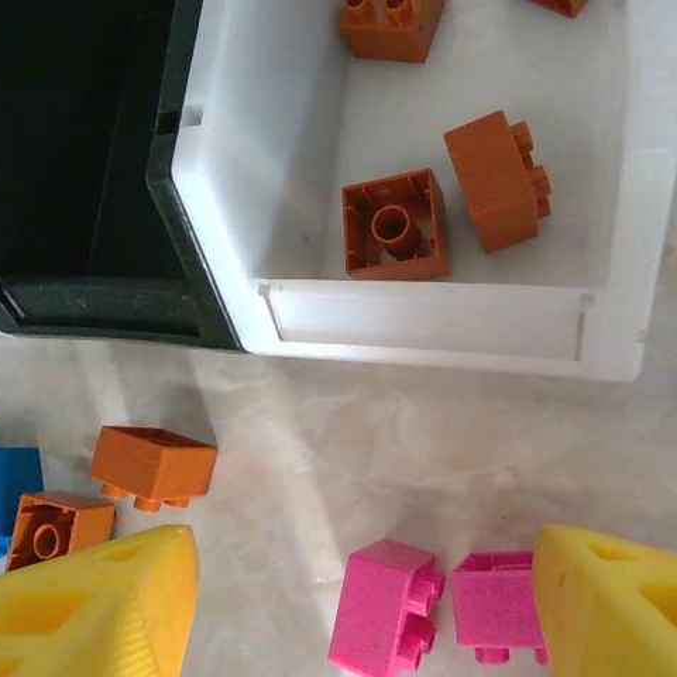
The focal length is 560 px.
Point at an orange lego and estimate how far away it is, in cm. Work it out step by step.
Position in the image: (154, 464)
Edges: (93, 455), (208, 484)
Size in the image = sqrt((208 - 93)^2 + (484 - 455)^2) = 119 px
Real size: about 4.3 cm
Depth = focal length * real size / size in the image = 560 * 4.3 / 119 = 20.2 cm
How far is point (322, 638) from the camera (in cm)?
19.2
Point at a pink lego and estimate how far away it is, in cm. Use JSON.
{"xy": [382, 638], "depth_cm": 15.5}
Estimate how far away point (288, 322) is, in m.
0.17
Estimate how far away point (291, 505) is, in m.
0.20
